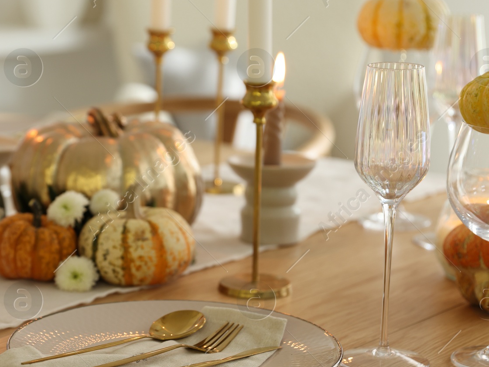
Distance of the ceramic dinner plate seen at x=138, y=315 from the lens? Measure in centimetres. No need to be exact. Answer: 140 centimetres
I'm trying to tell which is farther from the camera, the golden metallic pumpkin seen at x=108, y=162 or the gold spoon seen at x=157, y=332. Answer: The golden metallic pumpkin
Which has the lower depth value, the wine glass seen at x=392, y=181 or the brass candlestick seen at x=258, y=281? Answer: The wine glass
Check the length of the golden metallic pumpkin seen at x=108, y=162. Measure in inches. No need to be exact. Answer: 7 inches
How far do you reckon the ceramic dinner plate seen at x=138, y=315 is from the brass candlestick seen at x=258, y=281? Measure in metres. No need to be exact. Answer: 0.18 metres
